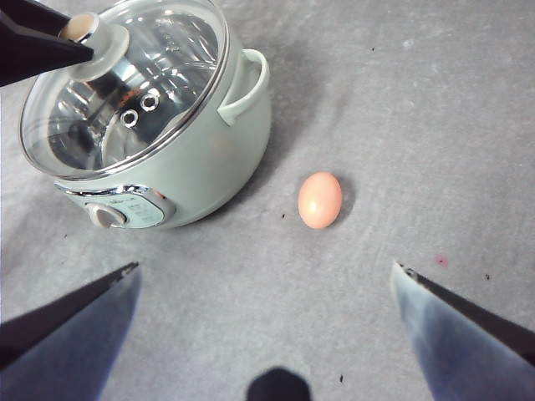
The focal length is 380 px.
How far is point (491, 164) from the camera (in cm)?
35.0
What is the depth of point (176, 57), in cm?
41.9
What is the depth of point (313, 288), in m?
0.357
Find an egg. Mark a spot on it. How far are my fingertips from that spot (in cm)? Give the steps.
Where the fingertips would meet: pixel (273, 272), depth ~ 13.4 cm
Egg: pixel (320, 199), depth ~ 35.4 cm
Ahead = object depth - fingertip depth = 35.4 - 13.4 = 22.0 cm
Right of the fingertips ~ 4.4 cm
Down from the fingertips ~ -2.6 cm
Distance = sqrt(ahead**2 + right**2 + down**2) = sqrt(22.0**2 + 4.4**2 + (-2.6)**2) = 22.6 cm
